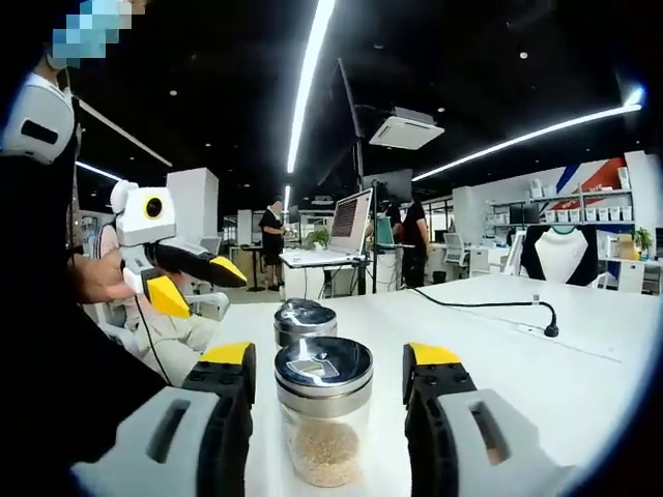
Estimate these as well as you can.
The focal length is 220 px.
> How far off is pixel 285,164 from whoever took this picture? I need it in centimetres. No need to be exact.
Pixel 285,164 sits about 486 centimetres away.
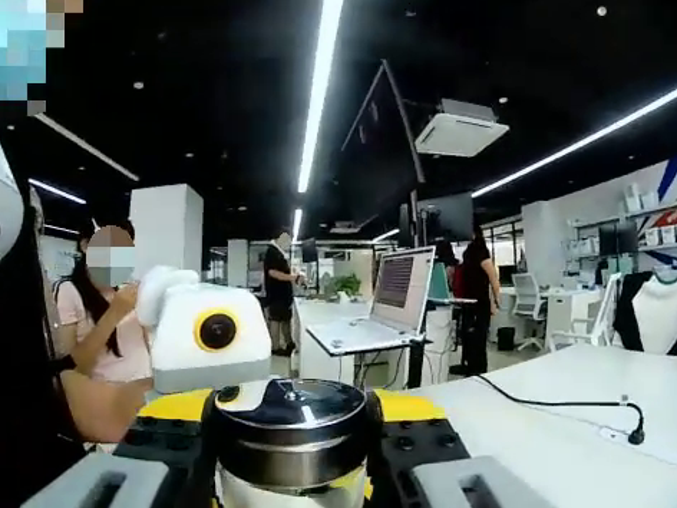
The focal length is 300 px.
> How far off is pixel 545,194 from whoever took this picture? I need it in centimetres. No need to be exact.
Pixel 545,194 sits about 502 centimetres away.
